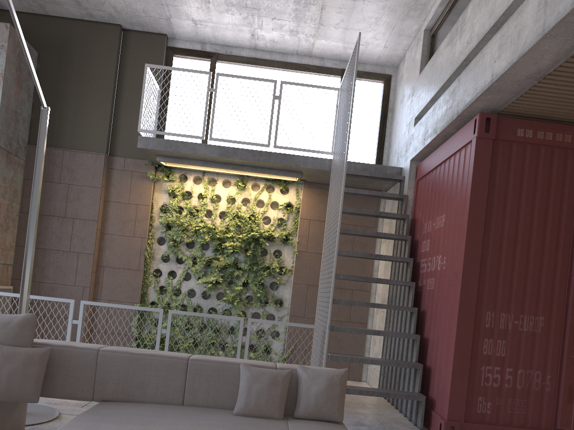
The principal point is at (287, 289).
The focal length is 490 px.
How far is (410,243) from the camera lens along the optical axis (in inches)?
239

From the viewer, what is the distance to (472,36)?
470 cm

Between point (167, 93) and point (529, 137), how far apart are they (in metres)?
5.42

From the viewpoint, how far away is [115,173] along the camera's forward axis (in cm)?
752

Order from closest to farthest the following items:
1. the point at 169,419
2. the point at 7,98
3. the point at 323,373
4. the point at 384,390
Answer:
the point at 169,419 → the point at 323,373 → the point at 384,390 → the point at 7,98

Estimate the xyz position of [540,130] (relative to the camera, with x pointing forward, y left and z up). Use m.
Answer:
(4.61, -2.38, 1.49)

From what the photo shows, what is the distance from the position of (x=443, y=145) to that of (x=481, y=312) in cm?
204

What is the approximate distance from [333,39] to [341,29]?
29 centimetres

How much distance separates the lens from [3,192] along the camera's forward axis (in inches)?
270

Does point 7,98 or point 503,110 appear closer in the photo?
point 503,110

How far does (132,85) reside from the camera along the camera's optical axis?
7.56m

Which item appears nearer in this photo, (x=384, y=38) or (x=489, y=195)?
(x=489, y=195)

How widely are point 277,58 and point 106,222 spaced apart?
3.72 meters

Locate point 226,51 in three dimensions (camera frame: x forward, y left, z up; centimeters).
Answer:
(774, 95, 375)

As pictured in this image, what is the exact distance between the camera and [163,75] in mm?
7691

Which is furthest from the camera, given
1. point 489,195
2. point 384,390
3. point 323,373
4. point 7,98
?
point 7,98

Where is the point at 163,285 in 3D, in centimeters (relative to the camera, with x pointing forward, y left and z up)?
(767, 192, 6)

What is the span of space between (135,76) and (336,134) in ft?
11.1

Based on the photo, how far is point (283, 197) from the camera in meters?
7.76

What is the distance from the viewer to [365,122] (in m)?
7.85

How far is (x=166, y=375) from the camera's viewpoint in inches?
134

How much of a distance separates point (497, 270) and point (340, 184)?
6.46 ft
